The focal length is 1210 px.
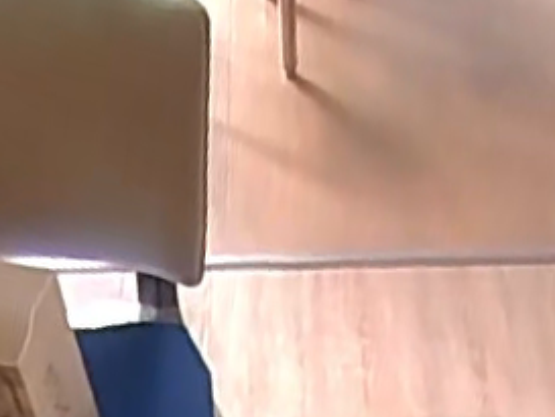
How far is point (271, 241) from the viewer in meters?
2.03

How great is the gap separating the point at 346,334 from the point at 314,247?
336mm

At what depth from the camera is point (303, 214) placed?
202.3 cm

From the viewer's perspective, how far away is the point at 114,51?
1.03m

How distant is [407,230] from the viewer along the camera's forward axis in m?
2.07

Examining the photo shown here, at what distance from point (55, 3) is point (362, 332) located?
0.84 m

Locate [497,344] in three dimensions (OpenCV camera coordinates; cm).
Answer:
(31.8, 19.8, 173.2)

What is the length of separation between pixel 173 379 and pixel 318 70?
3.427 ft

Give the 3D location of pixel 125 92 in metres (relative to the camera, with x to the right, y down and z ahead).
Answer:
(-0.129, -0.097, 1.043)

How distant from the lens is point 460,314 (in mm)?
1750

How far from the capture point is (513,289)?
5.827ft

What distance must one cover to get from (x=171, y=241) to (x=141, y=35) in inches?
8.92

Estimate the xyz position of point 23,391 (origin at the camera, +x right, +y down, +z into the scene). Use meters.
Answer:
(-0.197, 0.142, 0.928)

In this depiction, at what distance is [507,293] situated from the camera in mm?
1773

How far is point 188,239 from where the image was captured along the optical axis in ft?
3.80

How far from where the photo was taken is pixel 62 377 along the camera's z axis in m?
1.01
